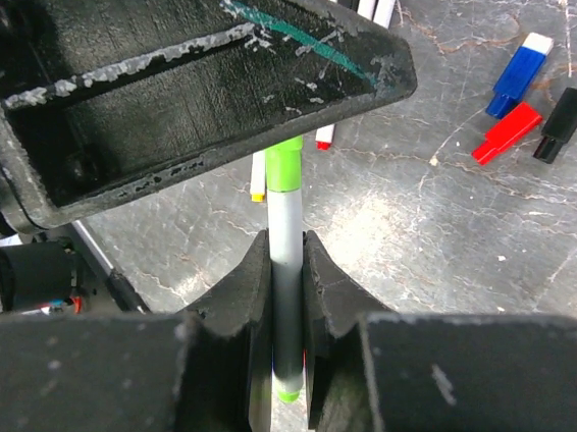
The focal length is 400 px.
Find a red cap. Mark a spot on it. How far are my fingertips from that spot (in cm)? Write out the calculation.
Where the fingertips would meet: at (288, 242), depth ≈ 14.9 cm
Red cap: at (523, 117), depth ≈ 18.3 cm
Ahead = object depth - fingertip depth = 18.3 - 14.9 = 3.4 cm
Right of the fingertips ≈ 10.9 cm
Down from the fingertips ≈ -5.4 cm
Total distance = √(ahead² + right² + down²) = √(3.4² + 10.9² + (-5.4)²) = 12.6 cm
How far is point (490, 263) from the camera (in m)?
0.203
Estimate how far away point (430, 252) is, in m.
0.219
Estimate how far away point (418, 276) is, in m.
0.223
